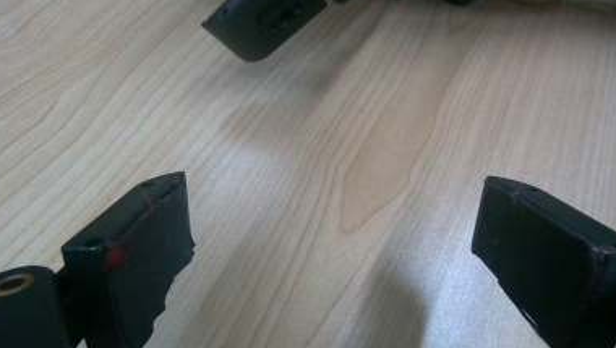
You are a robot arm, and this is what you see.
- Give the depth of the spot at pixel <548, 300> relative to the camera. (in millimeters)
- 72 millimeters
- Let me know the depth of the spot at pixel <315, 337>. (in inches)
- 4.1 inches
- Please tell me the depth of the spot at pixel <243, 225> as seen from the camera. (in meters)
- 0.122 meters
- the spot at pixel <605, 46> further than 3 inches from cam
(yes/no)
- Yes
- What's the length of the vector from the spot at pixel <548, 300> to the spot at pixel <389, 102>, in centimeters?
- 10.3 centimeters
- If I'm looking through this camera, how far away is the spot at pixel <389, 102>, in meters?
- 0.156 meters
